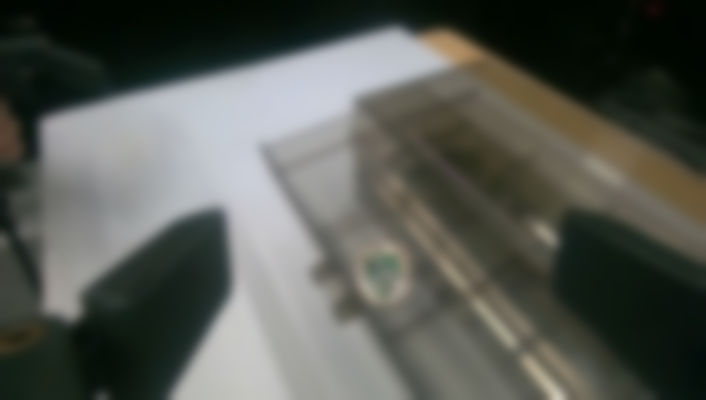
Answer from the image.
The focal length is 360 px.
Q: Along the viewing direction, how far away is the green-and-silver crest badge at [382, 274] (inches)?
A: 8
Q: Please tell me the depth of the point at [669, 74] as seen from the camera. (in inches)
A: 61
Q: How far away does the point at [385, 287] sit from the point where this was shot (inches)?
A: 8
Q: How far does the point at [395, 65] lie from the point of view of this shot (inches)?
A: 20
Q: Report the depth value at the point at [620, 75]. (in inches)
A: 63
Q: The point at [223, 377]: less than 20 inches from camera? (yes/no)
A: yes
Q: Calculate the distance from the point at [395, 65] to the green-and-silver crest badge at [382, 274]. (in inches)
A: 15
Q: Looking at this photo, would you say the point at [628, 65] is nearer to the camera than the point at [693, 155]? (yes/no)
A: no
